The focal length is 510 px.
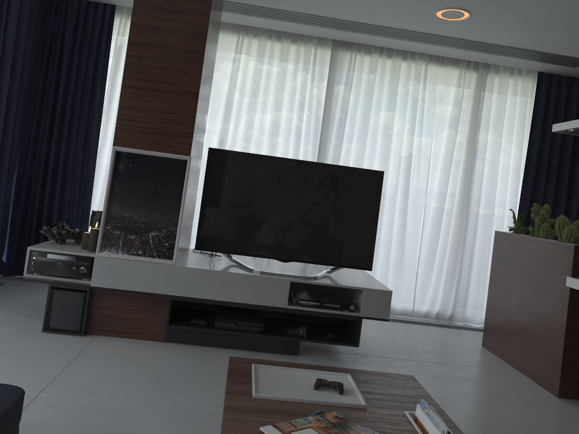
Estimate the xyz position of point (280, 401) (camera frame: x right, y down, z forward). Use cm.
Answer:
(-3, 63, 182)

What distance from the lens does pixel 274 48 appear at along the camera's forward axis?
15.7 feet

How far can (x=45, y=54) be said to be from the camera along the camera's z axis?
14.6ft

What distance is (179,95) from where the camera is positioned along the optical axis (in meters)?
3.24

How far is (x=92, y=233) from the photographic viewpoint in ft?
10.9

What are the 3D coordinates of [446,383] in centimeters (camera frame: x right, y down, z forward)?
(98, 104, 326)

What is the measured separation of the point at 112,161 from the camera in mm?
3208

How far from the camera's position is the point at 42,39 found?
4.47 m

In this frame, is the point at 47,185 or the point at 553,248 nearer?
the point at 553,248

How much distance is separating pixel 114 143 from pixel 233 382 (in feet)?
6.31

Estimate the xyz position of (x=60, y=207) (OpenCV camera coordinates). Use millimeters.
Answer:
(-2077, -88, 4608)

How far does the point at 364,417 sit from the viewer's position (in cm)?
178

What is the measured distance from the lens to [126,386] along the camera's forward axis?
8.51 ft

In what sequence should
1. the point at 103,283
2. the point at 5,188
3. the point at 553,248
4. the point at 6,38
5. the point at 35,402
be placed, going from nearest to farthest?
the point at 35,402 → the point at 103,283 → the point at 553,248 → the point at 6,38 → the point at 5,188

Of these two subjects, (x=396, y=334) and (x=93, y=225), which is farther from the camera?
(x=396, y=334)

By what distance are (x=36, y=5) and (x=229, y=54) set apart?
173 cm

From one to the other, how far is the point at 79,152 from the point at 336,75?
249cm

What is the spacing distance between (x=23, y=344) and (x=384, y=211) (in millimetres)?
3233

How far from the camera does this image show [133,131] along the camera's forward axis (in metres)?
3.23

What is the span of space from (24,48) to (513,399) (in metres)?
4.59

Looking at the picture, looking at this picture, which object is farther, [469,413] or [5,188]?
[5,188]

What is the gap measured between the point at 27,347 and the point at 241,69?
301 cm

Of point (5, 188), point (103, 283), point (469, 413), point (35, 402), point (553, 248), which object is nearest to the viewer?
point (35, 402)
